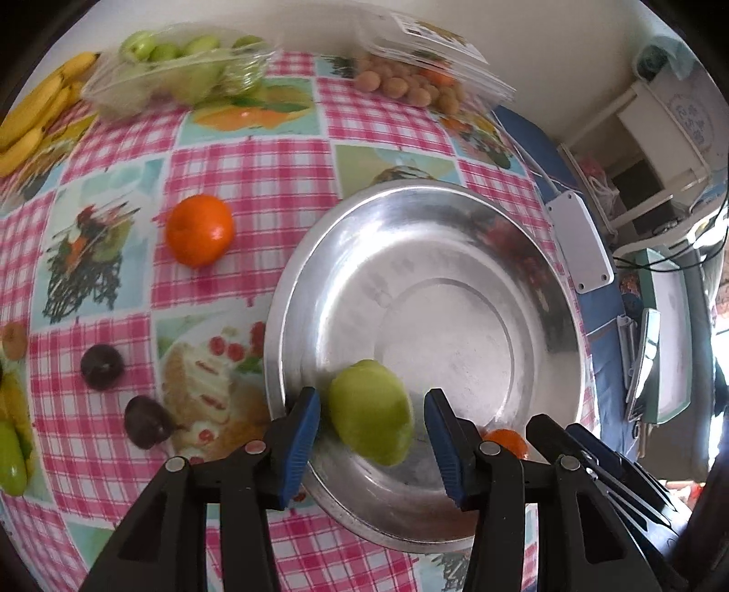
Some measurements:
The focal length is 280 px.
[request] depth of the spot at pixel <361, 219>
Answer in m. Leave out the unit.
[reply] 0.149
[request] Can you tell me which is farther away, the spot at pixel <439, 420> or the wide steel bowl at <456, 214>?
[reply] wide steel bowl at <456, 214>
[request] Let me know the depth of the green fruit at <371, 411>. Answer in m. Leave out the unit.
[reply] 0.120
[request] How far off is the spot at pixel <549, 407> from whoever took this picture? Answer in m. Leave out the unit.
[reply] 0.182
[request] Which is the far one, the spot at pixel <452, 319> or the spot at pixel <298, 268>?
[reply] spot at pixel <452, 319>
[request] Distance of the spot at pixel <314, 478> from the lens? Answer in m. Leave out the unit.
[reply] 0.106
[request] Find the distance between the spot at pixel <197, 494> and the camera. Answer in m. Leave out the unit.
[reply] 0.059
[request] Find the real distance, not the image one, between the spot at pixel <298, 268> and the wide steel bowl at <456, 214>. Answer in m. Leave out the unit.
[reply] 0.119
